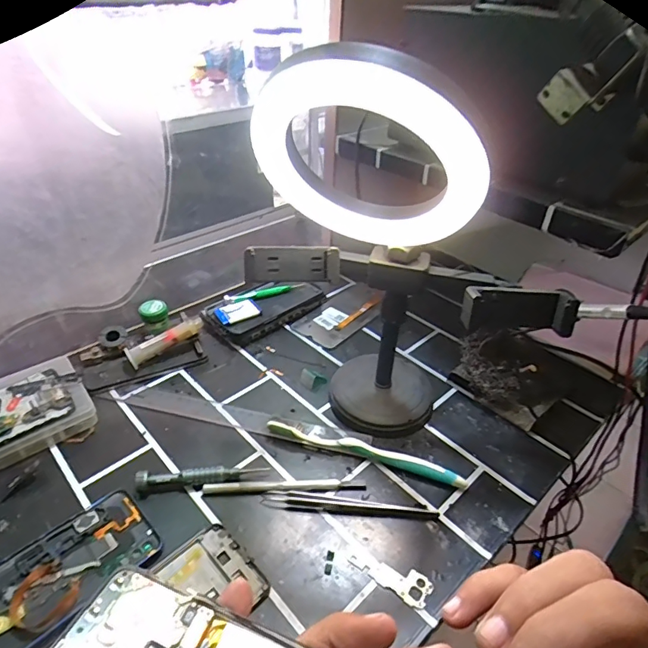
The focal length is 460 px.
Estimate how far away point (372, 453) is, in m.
0.420
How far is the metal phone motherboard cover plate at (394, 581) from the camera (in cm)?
34.4
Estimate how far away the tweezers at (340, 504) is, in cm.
38.8
